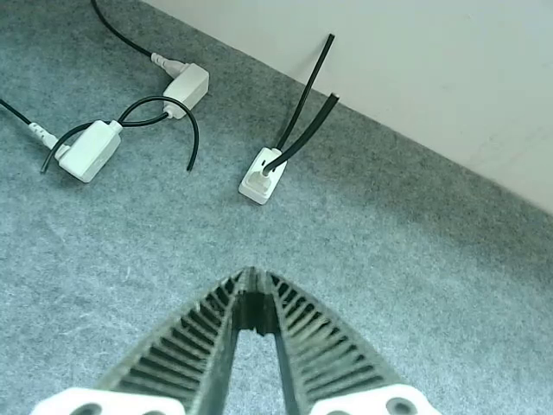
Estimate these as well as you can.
> Work out how far the loop socket seen at (91, 147) is from the camera's viewpoint. Answer in cm. Roughly is fine.
33 cm
> Estimate depth: the back socket seen at (186, 85). Answer in cm. Roughly is fine.
38 cm
> farther from camera: the point at (85, 201) than the point at (260, 67)?
Nope
> distance from camera to the point at (439, 109)? Answer in cm. Roughly is fine.
41 cm
> checking depth order, the point at (205, 221) or the point at (386, 193) nearer the camera?
The point at (205, 221)
> From this vantage point, how far off is the point at (295, 217)? Answer in cm. Roughly is fine.
39 cm
> Checking: how far is the point at (386, 193) from the point at (439, 109)? Answer in cm. Roughly is fine.
10 cm
> What's the z-distance of the point at (88, 52) from the camera? Answer in cm. Roughly is fine.
39 cm
